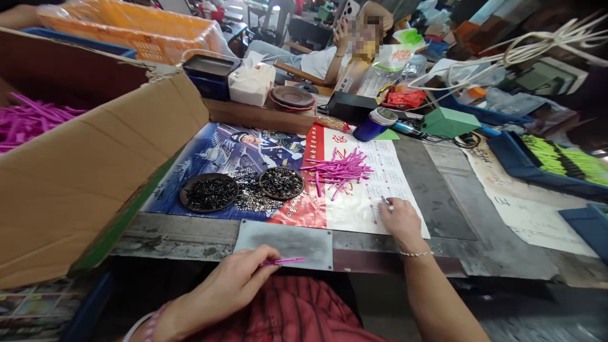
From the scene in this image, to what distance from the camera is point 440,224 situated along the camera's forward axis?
1.564 feet

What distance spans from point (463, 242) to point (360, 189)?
32.5cm

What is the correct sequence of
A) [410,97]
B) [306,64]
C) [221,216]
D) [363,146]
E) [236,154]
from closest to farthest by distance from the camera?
[221,216] < [236,154] < [363,146] < [410,97] < [306,64]

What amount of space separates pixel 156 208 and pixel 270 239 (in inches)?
9.85

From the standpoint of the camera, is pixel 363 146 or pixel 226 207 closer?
pixel 226 207

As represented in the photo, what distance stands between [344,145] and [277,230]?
410 millimetres

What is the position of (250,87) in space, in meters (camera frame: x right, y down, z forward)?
(-0.127, -0.262, 0.352)

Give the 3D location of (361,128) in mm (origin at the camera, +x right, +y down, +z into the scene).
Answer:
(197, -194, 555)

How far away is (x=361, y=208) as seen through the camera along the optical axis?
42.0 cm

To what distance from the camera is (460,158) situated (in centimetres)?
69.6

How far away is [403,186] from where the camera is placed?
0.52 m

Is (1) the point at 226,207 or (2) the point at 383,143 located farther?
(2) the point at 383,143

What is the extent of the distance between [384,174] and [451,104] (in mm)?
717

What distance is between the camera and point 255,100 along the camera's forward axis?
0.38 metres

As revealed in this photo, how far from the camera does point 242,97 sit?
37.6cm

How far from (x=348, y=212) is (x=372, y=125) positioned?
38.5 cm

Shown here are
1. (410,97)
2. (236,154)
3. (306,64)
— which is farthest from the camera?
(306,64)

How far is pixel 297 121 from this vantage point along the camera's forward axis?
0.46 meters

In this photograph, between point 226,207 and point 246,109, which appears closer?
point 226,207

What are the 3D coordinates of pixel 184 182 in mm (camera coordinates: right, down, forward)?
(-275, 34, 326)

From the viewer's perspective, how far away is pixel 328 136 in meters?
0.55

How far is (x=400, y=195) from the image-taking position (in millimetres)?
489

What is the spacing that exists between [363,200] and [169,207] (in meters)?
0.47
